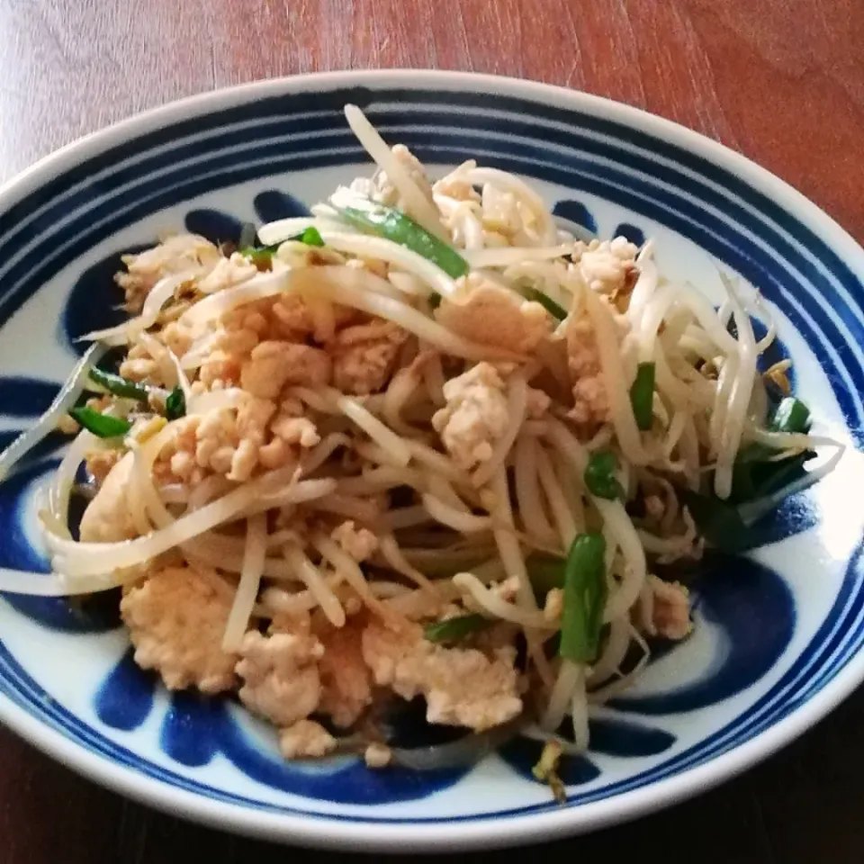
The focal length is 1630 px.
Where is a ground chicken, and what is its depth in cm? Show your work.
Location: (444, 677)
Edges: (363, 644), (521, 707)
Size in the image = √((521 − 363)² + (707 − 644)²) = 170 px
Real size ≈ 3.7 cm
Depth = focal length × real size ÷ size in the image = 1630 × 3.7 ÷ 170 = 35.5 cm
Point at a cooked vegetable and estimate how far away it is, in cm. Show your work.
Location: (404, 233)
Edges: (332, 202), (467, 269)
Size in the image = √((467 − 332)² + (269 − 202)²) = 151 px
Real size ≈ 3.6 cm
Depth = focal length × real size ÷ size in the image = 1630 × 3.6 ÷ 151 = 38.9 cm
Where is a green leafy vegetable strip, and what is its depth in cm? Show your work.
Location: (583, 598)
Edges: (578, 662), (589, 532)
Size in the image = √((589 − 578)² + (662 − 532)²) = 130 px
Real size ≈ 2.9 cm
Depth = focal length × real size ÷ size in the image = 1630 × 2.9 ÷ 130 = 36.4 cm
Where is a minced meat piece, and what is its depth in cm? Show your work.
Location: (181, 627)
Edges: (155, 571), (211, 692)
Size in the image = √((211 − 155)² + (692 − 571)²) = 133 px
Real size ≈ 3.0 cm
Depth = focal length × real size ÷ size in the image = 1630 × 3.0 ÷ 133 = 36.8 cm
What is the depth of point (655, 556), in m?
0.39
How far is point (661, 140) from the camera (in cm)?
46.4
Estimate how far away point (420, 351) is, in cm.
37.9
